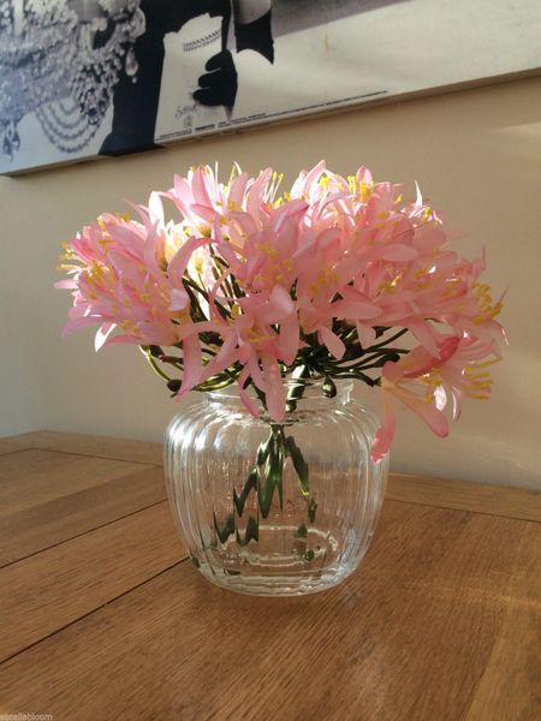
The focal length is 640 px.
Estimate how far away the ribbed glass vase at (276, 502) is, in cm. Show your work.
Edge pixels: (164, 473), (388, 473)
Actual size: about 18.6 cm
Size in pixels = 388 - 164 = 224 px
Distance = focal length * actual size / size in pixels = 640 * 18.6 / 224 = 53.1 cm
